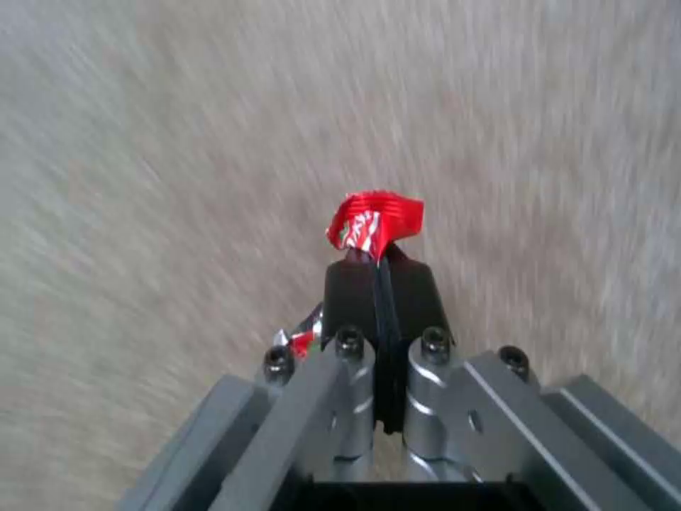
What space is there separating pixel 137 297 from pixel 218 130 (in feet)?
0.23

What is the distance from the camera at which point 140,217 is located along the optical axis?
0.528ft

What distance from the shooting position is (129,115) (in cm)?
16.7

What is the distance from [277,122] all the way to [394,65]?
67mm

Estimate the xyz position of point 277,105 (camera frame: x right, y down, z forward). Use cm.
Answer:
(-3.3, -5.8, 17.8)

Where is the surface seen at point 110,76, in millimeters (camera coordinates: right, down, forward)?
(-115, -66, 170)

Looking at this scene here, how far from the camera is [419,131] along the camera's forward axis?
180mm

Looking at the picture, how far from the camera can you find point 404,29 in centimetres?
18.7

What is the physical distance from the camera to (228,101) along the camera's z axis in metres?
0.17

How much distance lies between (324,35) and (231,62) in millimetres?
51

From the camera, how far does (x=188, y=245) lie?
0.16 m

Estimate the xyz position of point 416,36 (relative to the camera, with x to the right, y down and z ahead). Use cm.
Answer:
(4.0, -8.9, 18.7)

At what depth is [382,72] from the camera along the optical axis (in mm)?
185

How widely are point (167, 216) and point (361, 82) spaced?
4.31 inches

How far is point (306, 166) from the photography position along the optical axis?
17.4 centimetres

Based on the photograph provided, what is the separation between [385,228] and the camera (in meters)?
0.13

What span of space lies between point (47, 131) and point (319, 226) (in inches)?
5.32

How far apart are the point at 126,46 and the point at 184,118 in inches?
1.69
